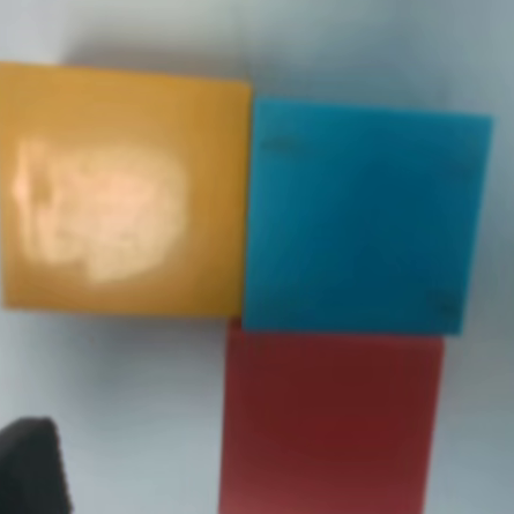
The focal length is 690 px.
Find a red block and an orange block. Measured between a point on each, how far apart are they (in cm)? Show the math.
Red block: at (327, 426), depth ≈ 13.5 cm
Orange block: at (120, 190), depth ≈ 12.1 cm
Gap across the image ≈ 5.7 cm
Depth gap = 13.5 - 12.1 = 1.4 cm
Distance = √(gap across the image² + depth gap²) = √(5.7² + 1.4²) = 5.9 cm
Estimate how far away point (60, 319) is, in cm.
16.5
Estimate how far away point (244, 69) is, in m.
0.152
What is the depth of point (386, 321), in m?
0.127
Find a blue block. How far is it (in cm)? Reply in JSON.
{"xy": [362, 218], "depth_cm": 12.2}
